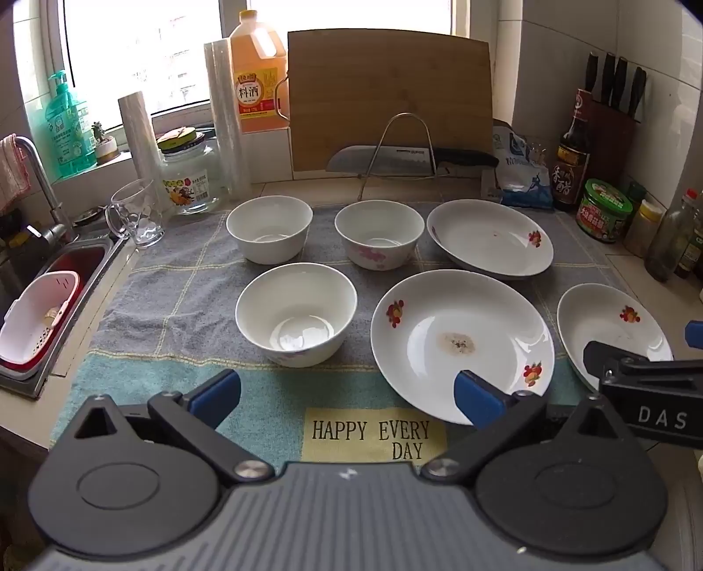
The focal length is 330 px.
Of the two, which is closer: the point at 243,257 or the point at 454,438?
the point at 454,438

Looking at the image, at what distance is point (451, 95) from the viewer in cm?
46.7

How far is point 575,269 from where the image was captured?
397 mm

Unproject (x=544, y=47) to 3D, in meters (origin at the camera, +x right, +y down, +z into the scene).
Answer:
(0.375, -0.473, 0.402)

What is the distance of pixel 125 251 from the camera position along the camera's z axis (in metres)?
0.467

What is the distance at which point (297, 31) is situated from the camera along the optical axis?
0.403 meters

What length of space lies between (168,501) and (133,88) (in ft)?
2.938

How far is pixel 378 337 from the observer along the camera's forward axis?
29.7cm

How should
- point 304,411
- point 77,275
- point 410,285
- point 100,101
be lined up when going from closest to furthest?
point 304,411 → point 410,285 → point 77,275 → point 100,101

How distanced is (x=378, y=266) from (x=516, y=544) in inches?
13.95

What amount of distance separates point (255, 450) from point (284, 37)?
0.636 meters

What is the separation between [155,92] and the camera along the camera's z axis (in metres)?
0.572

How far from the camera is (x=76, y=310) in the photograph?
36.0 cm

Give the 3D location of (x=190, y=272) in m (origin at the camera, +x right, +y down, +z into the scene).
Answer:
(-0.216, -0.030, 0.415)

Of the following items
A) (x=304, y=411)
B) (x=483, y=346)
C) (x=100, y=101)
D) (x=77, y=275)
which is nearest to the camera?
(x=304, y=411)

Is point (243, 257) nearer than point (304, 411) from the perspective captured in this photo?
No

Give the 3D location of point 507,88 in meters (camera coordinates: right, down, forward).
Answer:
(0.323, -0.416, 0.507)

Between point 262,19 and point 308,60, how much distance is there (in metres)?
0.154

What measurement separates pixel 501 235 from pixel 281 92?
0.444m

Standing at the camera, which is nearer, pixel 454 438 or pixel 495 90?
pixel 454 438

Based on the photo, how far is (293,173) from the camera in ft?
1.981

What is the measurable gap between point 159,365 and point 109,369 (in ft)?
0.246

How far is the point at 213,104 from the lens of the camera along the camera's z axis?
1.445 ft
